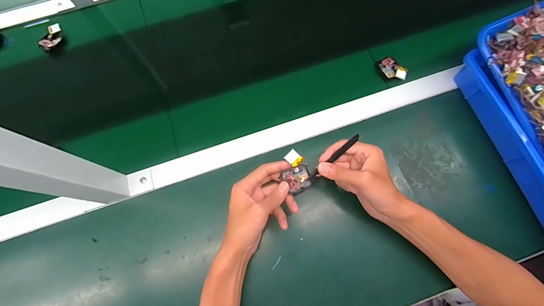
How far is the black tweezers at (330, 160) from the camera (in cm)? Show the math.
Edges: (308, 180), (359, 135)
Real size across the line of sight: about 10.1 cm
Size in the image = sqrt((359 - 308)^2 + (180 - 135)^2) = 68 px
Focal length: about 260 px
Distance = focal length * real size / size in the image = 260 * 10.1 / 68 = 38.6 cm
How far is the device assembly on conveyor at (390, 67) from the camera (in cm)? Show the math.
Edges: (380, 60), (404, 80)
Real size across the line of sight: about 5.8 cm
Size in the image = sqrt((404 - 380)^2 + (80 - 60)^2) = 31 px
Distance = focal length * real size / size in the image = 260 * 5.8 / 31 = 48.6 cm
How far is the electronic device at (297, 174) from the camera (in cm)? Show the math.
Edges: (284, 156), (304, 190)
Real size across the line of sight: about 5.7 cm
Size in the image = sqrt((304 - 284)^2 + (190 - 156)^2) = 39 px
Distance = focal length * real size / size in the image = 260 * 5.7 / 39 = 38.0 cm
